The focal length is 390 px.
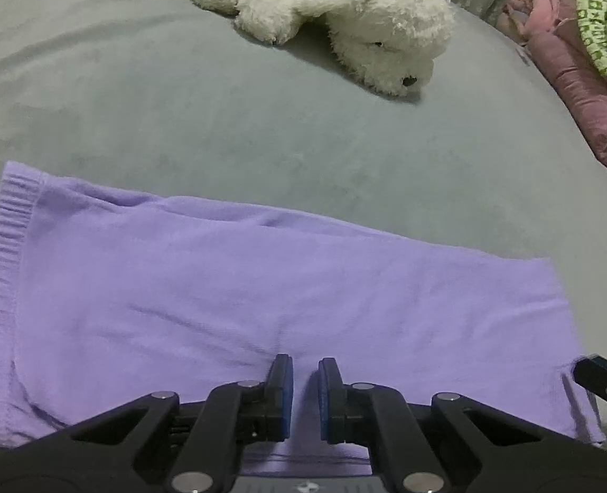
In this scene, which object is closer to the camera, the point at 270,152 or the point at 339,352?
the point at 339,352

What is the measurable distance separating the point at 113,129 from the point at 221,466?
0.694ft

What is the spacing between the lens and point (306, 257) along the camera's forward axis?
0.197 metres

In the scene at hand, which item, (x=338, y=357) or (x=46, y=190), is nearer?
(x=46, y=190)

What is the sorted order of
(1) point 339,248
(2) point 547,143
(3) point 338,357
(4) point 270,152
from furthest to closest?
(2) point 547,143
(4) point 270,152
(1) point 339,248
(3) point 338,357

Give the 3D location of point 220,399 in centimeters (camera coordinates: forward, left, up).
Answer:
(9.2, 2.1, -3.8)

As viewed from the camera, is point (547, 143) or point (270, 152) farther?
point (547, 143)

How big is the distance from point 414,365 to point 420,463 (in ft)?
0.430

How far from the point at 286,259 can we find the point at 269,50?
9.45 inches

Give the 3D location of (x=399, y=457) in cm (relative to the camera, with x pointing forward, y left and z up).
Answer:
(6.5, -1.8, -3.9)

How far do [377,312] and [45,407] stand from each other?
0.157 meters

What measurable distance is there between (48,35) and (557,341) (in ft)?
1.559

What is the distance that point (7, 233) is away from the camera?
4.96 inches

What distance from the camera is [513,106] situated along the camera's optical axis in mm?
562

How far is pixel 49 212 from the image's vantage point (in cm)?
14.0

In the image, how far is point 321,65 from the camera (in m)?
0.356

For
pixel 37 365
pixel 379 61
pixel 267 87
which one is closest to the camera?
pixel 37 365

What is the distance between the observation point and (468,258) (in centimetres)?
25.1

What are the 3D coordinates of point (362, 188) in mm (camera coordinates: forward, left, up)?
(264, -40, 40)

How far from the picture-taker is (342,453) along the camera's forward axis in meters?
0.142

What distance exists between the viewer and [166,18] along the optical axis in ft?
1.035

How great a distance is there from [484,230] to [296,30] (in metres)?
0.258

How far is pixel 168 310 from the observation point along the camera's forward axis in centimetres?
15.2
